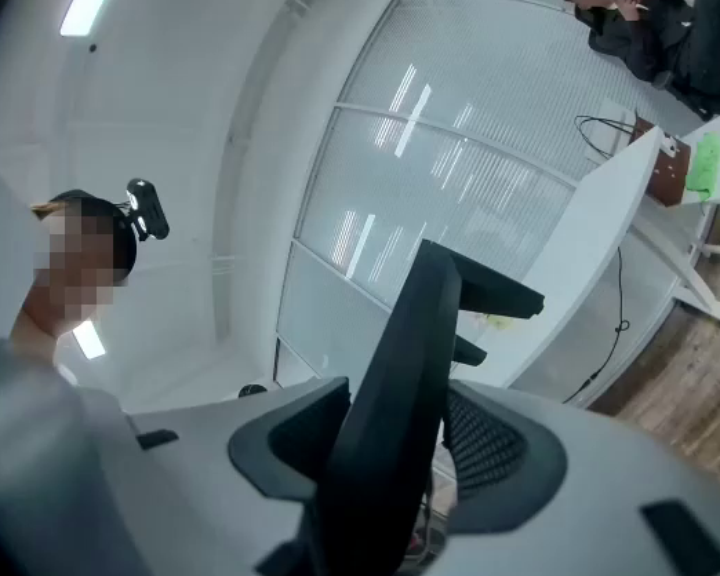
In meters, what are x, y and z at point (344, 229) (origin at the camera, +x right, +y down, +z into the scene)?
(-0.111, -0.390, 1.367)

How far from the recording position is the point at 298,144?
143.2cm

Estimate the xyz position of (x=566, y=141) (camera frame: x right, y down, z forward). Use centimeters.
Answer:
(89.6, -67.0, 53.0)

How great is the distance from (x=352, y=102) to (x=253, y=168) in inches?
48.85

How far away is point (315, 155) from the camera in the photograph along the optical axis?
1343 mm

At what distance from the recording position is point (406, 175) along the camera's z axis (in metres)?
1.04

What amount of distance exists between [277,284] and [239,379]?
182.2 cm

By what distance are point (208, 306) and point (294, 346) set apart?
140.9cm

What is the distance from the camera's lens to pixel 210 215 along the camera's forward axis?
6.192 ft

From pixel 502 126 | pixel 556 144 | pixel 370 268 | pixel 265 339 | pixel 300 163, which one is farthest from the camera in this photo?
pixel 265 339

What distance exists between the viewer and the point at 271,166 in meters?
1.68

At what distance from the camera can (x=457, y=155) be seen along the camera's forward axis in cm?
85.8

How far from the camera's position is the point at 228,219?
7.158 ft

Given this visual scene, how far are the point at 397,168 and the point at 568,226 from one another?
0.92 metres

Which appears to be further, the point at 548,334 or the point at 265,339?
the point at 265,339

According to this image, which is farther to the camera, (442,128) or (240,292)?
(240,292)

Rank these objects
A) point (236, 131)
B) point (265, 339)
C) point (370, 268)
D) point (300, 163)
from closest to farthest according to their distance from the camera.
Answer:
1. point (370, 268)
2. point (300, 163)
3. point (236, 131)
4. point (265, 339)

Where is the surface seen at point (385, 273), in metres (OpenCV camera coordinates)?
(0.153, -0.088, 1.247)

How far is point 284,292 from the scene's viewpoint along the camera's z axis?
192.0 centimetres

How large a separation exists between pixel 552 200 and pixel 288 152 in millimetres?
1835

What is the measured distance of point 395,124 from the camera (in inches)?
39.56

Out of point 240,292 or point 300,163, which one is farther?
point 240,292

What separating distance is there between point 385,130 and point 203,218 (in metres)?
1.90
